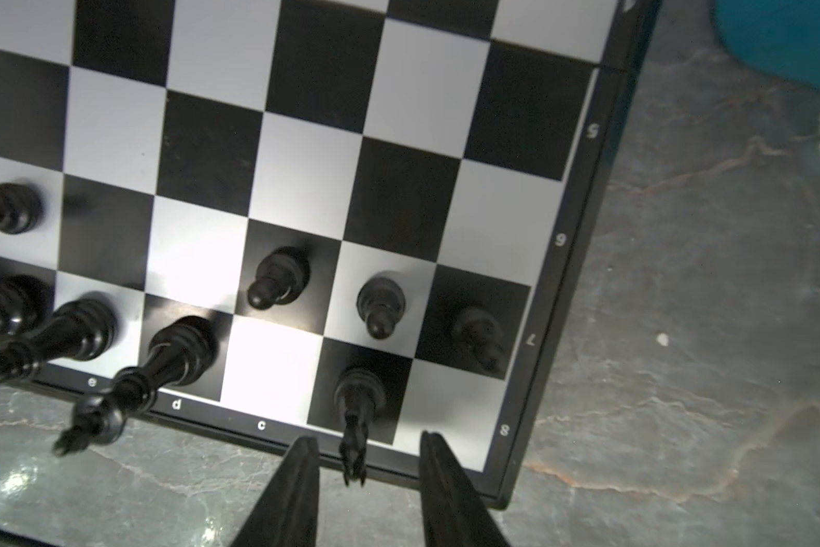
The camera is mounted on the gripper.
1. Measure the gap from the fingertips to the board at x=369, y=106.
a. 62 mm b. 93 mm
b
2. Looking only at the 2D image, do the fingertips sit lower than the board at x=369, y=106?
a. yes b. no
a
